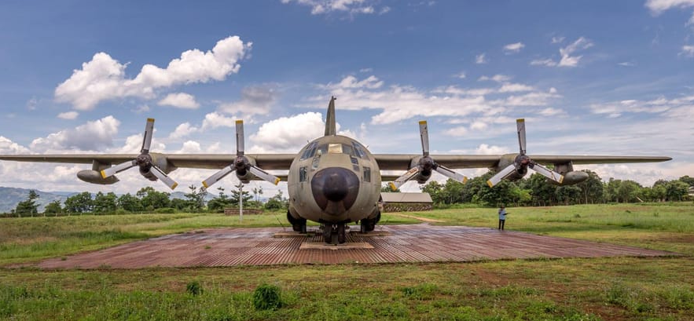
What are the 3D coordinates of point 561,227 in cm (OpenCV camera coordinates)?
(1203, 381, 2077)

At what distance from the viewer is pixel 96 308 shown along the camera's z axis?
5185mm

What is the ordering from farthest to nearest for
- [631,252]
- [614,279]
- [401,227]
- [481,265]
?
[401,227]
[631,252]
[481,265]
[614,279]

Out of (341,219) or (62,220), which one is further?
(62,220)

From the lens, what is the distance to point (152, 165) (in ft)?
60.0

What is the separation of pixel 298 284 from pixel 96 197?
77.2 metres

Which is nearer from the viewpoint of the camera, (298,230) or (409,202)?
(298,230)

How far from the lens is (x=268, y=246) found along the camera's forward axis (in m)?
13.1

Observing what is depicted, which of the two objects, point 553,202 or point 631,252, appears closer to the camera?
point 631,252

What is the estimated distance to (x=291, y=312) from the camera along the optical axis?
5.02m

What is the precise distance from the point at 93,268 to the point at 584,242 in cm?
1578

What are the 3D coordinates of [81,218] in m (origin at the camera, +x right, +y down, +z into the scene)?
(-27.79, 6.10, 37.41)

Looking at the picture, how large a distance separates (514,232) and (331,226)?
1063 centimetres

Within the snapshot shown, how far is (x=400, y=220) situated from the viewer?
31.0 metres

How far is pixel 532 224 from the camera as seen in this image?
24038mm

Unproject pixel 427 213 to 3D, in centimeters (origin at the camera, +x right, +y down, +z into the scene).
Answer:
(1035, 685, 4751)

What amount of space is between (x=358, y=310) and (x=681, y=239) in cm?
1507

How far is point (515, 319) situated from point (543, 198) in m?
84.3

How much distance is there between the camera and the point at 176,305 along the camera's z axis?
209 inches

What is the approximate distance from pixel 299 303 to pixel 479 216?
33996mm

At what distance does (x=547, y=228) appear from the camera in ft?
67.2

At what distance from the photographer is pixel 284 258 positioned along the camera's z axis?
1022 centimetres

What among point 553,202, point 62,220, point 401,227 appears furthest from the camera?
point 553,202
